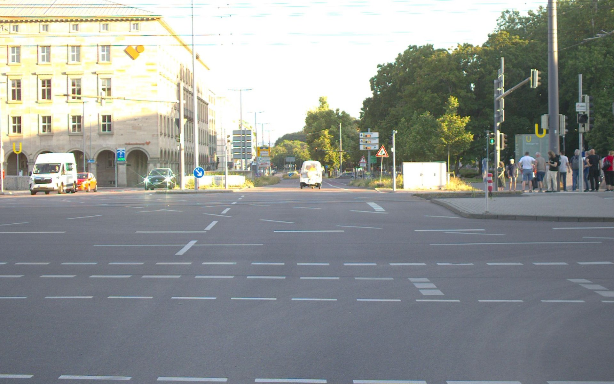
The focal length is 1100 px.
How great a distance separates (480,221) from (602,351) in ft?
52.9

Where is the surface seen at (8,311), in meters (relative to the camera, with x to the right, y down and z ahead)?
(-3.07, 1.27, 11.35)

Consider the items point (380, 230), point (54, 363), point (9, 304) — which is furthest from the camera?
point (380, 230)

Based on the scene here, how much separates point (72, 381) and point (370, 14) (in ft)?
105

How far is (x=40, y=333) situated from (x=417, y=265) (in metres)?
7.69

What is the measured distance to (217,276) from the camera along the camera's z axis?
1497 cm

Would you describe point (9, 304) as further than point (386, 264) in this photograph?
No

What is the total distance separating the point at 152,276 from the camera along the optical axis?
588 inches

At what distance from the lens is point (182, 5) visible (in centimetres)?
3572

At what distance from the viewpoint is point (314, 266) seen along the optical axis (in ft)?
53.3

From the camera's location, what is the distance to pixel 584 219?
24.6 m

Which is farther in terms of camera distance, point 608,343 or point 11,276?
point 11,276

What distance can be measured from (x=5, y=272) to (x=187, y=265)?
2.64 m

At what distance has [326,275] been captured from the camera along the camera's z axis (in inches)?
597

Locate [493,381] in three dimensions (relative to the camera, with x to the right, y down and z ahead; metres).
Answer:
(1.39, 1.42, 8.09)

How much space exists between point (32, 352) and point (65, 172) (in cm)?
6289

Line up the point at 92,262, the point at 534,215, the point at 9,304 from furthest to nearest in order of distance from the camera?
the point at 534,215 > the point at 92,262 > the point at 9,304

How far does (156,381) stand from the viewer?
7954 mm

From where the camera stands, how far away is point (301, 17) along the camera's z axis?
38.8 meters

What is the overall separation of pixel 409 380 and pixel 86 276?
25.5 feet

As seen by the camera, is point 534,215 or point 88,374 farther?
point 534,215

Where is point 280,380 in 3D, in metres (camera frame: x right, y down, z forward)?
(-0.18, 1.38, 7.97)

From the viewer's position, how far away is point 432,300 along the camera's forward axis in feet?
41.3
